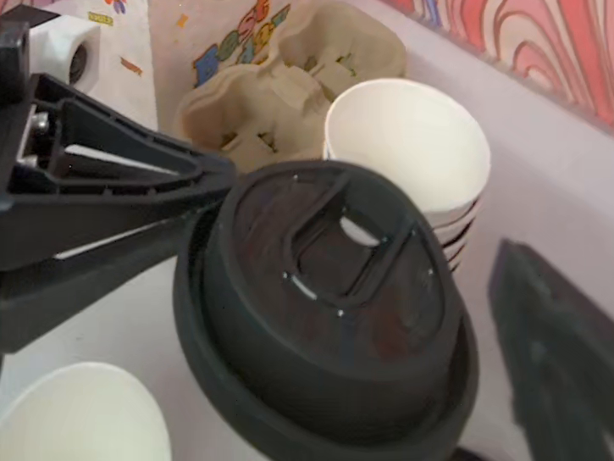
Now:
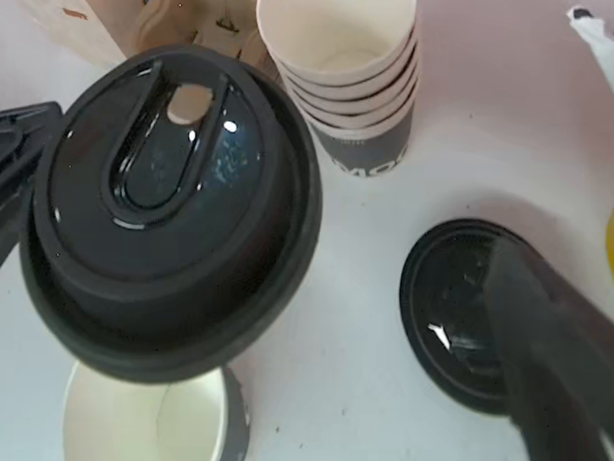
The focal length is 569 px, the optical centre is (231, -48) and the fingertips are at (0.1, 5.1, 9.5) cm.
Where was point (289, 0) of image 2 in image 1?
[357, 123]
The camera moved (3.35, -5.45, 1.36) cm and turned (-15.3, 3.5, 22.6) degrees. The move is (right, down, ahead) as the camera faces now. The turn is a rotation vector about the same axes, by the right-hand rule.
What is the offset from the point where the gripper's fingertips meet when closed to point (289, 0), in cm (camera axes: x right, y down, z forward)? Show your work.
Same point in image 1: (357, 123)
Lens distortion: small
Corrected for the turn = (357, 123) rotated by (15.3, -3.5, -22.6) degrees = (343, -83)
Disparity in y = -83 - 0 = -83 px
Pixels from centre = -83 - (-48) = -35 px
Depth = (focal length * move down - pixels from centre * move ahead) / disparity = (569 * (-5.45) - (-35) * 1.36) / (-83) = (-3101.05 - (-47.6)) / (-83) = -3053.45 / (-83) = 36.8 cm
Right of the camera: about 3.7 cm
Down from the camera: about 2.9 cm
From the fingertips = (right, down, depth) - fingertips = (3.7, 2.9, 36.8) - (0.1, 5.1, 9.5) = (3.6, -2.2, 27.3) cm
Between the fingers? no
